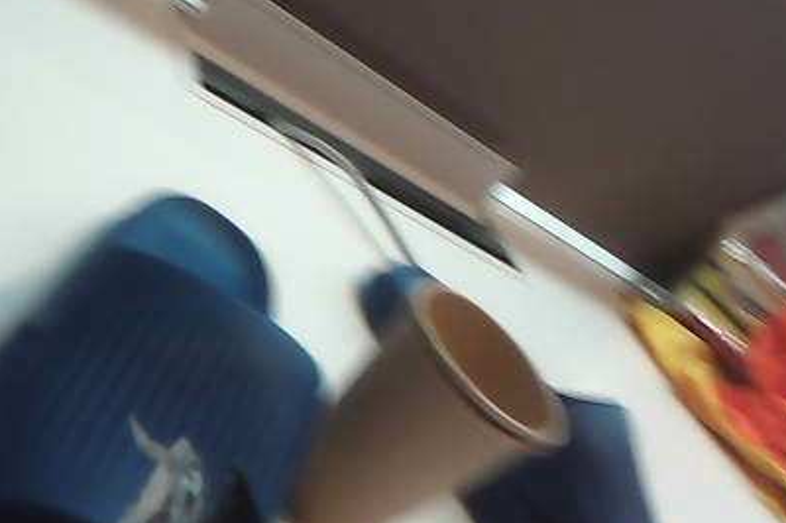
<question>Sweeping across the image from its right edge, which of the slipper at column 154, row 333 or the tan paper cup at column 450, row 404 would the gripper draw level with first?</question>
<answer>the tan paper cup</answer>
<question>To move the slipper at column 154, row 333 farther from the frame's centre, would a right or left pan of the camera help?</question>
<answer>right</answer>
